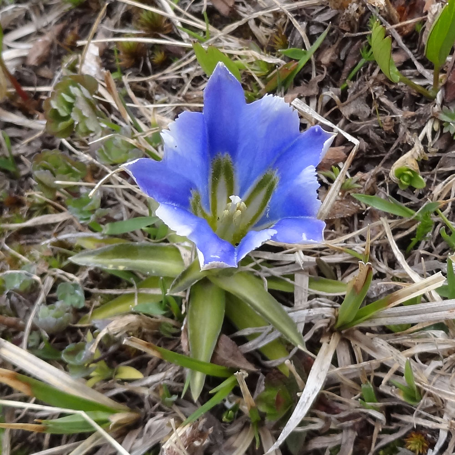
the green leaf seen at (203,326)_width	0.7 cm
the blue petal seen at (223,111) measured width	0.7 cm
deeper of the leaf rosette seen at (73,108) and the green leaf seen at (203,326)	the leaf rosette
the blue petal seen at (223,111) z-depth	13.4 cm
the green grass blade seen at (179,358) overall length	2.2 cm
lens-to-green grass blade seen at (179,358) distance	13.8 cm
